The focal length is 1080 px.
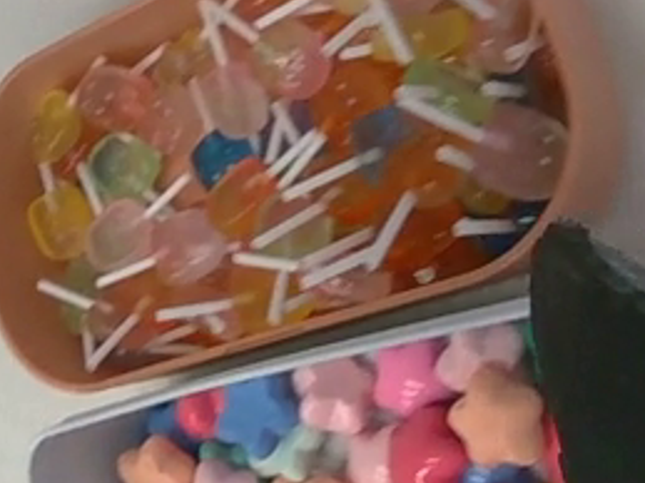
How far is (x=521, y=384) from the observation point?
0.27 meters

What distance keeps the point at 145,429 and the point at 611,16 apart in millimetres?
177

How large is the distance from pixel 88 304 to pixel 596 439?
21.9 centimetres

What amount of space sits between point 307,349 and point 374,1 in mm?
83

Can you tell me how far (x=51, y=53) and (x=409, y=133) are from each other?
12.4cm

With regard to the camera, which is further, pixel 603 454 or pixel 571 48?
pixel 571 48

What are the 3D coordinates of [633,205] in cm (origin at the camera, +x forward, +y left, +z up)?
(27.1, -7.5, 0.9)

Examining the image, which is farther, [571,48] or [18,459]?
[18,459]

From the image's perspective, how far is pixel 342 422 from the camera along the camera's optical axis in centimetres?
29.2

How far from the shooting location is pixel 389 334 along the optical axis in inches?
9.60

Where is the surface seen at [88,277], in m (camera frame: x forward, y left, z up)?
(0.327, 0.072, -0.011)

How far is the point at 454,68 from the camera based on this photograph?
241 millimetres

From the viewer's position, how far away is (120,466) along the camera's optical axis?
0.32m

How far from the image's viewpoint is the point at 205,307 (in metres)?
0.29

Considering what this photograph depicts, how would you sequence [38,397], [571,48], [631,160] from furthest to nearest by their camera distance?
1. [38,397]
2. [631,160]
3. [571,48]

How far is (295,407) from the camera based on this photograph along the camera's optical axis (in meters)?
0.29

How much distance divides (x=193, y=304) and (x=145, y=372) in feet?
0.08

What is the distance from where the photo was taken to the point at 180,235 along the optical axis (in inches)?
12.21

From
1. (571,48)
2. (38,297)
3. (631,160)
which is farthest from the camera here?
(38,297)

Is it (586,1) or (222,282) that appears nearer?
(586,1)

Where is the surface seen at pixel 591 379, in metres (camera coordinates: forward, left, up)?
(0.131, -0.031, -0.016)

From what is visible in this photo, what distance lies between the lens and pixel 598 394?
129 millimetres

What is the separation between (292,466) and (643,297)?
7.77 inches
